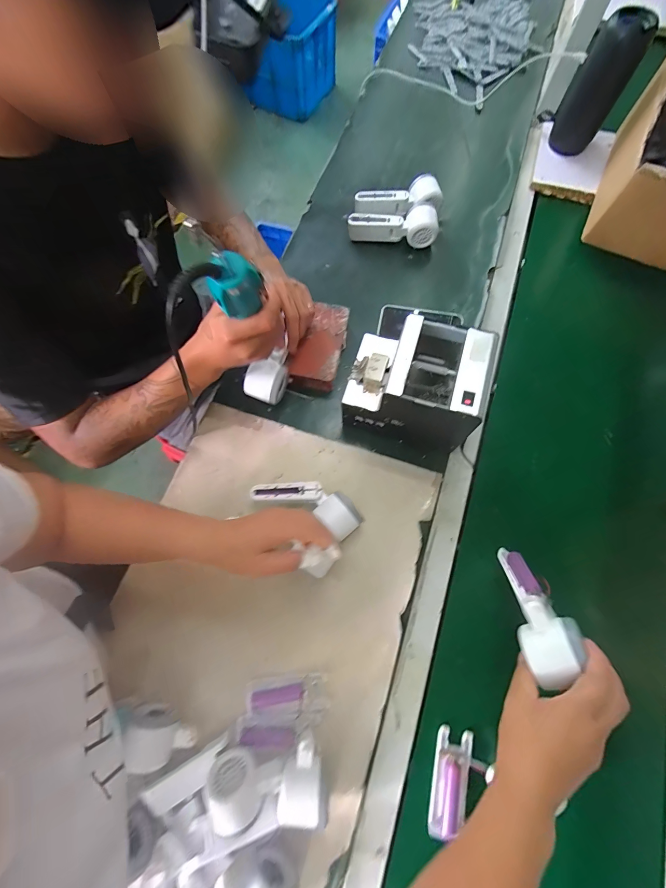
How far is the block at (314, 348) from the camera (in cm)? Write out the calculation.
Edges: (331, 305), (305, 390)
Real size ~ 15.2 cm
Size in pixels = sqrt((331 - 305)**2 + (390 - 305)**2) = 89 px
Focal length ~ 340 px
Distance from the camera = focal length * real size / size in pixels = 340 * 15.2 / 89 = 58.1 cm
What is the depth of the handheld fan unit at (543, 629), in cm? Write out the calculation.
Edges: (501, 548), (565, 690)
Real size ~ 17.5 cm
Size in pixels = sqrt((565 - 501)**2 + (690 - 548)**2) = 156 px
Distance from the camera = focal length * real size / size in pixels = 340 * 17.5 / 156 = 38.1 cm
